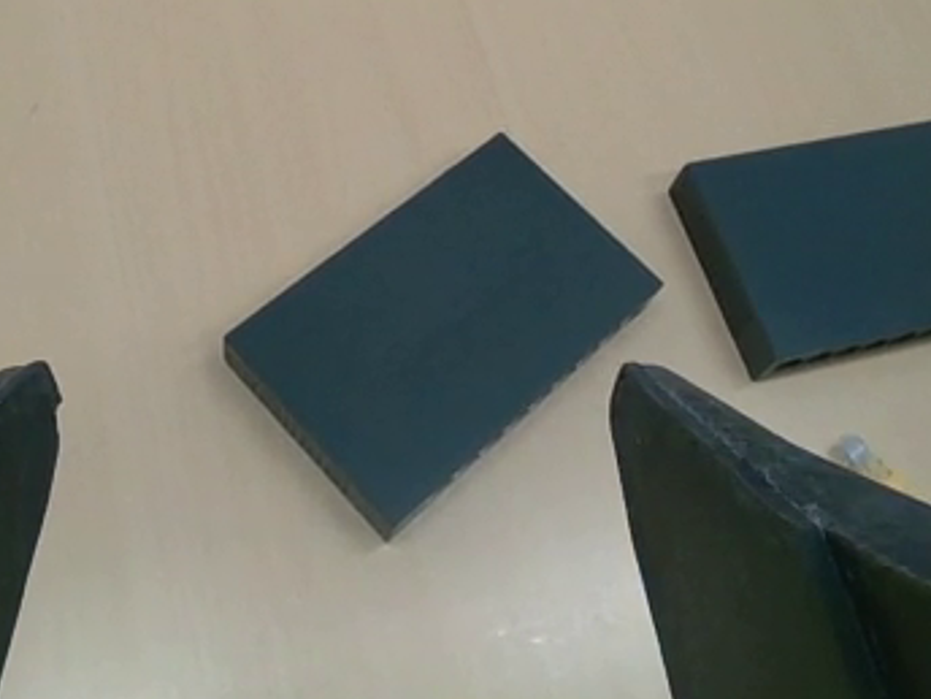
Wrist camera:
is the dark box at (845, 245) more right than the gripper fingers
yes

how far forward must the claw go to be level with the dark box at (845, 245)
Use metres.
Approx. 0.220 metres.

